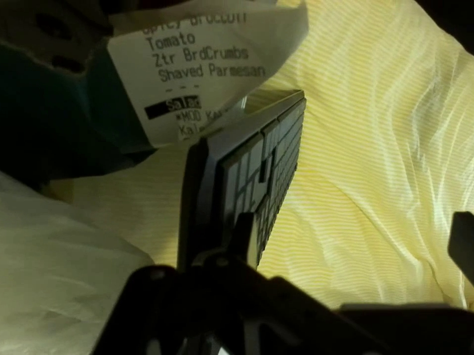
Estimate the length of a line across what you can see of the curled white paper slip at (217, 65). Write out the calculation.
Actual span ≈ 6.4 cm
Edges: (123, 83), (292, 52)
Span in the image = √((292 − 123)² + (83 − 52)²) = 172 px
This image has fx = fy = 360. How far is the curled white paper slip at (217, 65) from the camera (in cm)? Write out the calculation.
Depth = focal length × actual span / span in the image = 360 × 6.4 / 172 = 13.4 cm
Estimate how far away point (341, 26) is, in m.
0.532
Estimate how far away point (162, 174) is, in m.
0.433
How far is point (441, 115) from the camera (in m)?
0.738
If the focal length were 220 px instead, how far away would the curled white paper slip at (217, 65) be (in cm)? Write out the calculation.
Depth = focal length × actual span / span in the image = 220 × 6.4 / 172 = 8.2 cm
